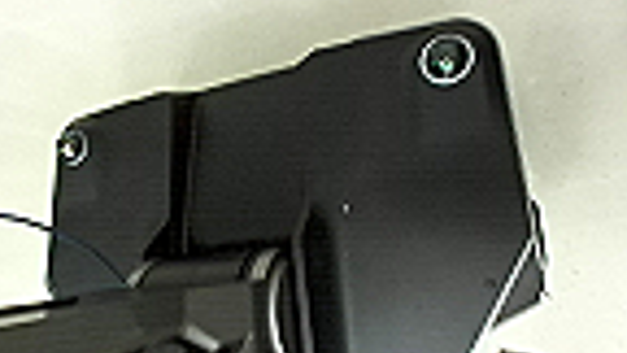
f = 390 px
nearer the camera? the spot at (589, 281) or the spot at (498, 58) Answer: The spot at (498, 58).
How far is it from the spot at (589, 281) over to the spot at (498, 58)? Answer: 40.6 cm.
Which is closer to the camera if you compare the spot at (511, 119) and the spot at (137, 202)? Answer: The spot at (511, 119).
Given the spot at (450, 272) and the spot at (529, 6), return the one closer to the camera. Answer: The spot at (450, 272).
the depth at the spot at (102, 163)? Answer: 57.6 cm.
Give the 3D distance separating the spot at (450, 272) and the spot at (529, 6). Answer: 50.9 cm.
